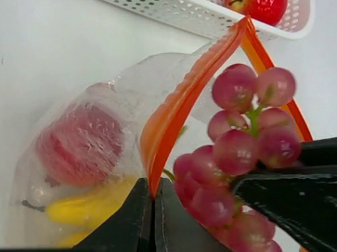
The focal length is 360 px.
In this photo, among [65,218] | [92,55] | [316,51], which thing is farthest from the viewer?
[316,51]

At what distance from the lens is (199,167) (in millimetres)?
151

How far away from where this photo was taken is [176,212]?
10.3cm

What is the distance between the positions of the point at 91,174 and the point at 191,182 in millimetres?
177

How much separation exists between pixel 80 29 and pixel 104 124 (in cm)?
13.5

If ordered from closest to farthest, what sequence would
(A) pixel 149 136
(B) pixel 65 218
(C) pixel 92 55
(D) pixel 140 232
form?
1. (D) pixel 140 232
2. (A) pixel 149 136
3. (B) pixel 65 218
4. (C) pixel 92 55

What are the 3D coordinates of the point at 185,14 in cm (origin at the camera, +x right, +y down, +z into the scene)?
(1.8, -12.7, 41.9)

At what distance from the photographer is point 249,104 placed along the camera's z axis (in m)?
0.16

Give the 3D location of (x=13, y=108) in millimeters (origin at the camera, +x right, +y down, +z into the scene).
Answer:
(-145, -16, 332)

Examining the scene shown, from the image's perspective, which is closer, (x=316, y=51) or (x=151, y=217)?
(x=151, y=217)

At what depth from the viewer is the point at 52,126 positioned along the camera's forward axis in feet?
1.04

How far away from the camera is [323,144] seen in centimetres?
15.2

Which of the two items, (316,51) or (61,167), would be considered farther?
(316,51)

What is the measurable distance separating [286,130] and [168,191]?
0.06m

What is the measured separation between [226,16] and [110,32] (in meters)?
0.13

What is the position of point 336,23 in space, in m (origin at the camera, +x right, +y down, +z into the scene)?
(0.317, -0.194, 0.706)

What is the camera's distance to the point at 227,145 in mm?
144

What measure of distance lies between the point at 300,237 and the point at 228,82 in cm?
7.1

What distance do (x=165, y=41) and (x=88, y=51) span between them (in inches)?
4.24

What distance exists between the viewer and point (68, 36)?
1.256ft

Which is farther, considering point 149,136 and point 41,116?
point 41,116

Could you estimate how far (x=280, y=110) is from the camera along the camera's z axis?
0.16 meters

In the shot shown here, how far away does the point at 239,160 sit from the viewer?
0.14 meters
